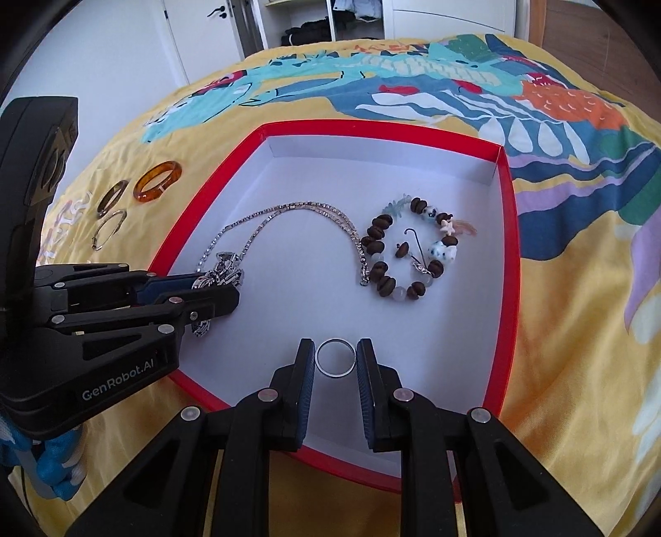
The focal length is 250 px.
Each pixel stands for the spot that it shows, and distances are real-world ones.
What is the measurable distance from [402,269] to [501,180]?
96 mm

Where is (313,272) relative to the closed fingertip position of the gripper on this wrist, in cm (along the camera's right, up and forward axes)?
(-1.5, 4.2, 2.3)

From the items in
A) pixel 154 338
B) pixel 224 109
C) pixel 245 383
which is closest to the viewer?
pixel 154 338

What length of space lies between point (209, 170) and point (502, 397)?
305 millimetres

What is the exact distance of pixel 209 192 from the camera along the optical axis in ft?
0.55

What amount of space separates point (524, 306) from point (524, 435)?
0.07m

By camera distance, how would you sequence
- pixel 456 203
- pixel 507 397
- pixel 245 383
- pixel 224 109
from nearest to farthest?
1. pixel 507 397
2. pixel 245 383
3. pixel 456 203
4. pixel 224 109

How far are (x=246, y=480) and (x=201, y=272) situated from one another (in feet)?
0.46

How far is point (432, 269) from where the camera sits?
136 millimetres

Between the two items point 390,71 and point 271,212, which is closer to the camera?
point 271,212

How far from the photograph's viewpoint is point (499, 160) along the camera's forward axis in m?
0.14

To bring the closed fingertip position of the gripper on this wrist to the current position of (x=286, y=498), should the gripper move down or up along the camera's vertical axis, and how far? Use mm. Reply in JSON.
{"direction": "down", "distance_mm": 67}

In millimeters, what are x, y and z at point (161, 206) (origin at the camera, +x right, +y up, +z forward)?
(-188, 81, 219)

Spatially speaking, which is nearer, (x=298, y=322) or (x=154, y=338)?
(x=154, y=338)

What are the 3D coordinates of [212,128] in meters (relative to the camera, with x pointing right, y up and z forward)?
(-0.190, 0.234, 0.304)

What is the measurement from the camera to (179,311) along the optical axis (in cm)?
9.8

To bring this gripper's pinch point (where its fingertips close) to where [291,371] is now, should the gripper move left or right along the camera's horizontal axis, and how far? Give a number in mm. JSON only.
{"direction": "left", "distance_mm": 19}

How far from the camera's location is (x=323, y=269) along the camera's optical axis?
0.15 m

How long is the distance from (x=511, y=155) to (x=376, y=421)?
0.26 m

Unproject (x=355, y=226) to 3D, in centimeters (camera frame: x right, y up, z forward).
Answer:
(1.2, 3.6, 16.5)

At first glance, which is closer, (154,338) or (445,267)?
(154,338)

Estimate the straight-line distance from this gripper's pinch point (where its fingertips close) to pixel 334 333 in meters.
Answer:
0.01

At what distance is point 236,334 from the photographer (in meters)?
0.14

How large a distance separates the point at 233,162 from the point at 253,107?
0.23 metres

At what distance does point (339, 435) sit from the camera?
0.346 feet

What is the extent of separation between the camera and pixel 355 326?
132 millimetres

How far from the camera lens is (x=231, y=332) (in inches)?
5.44
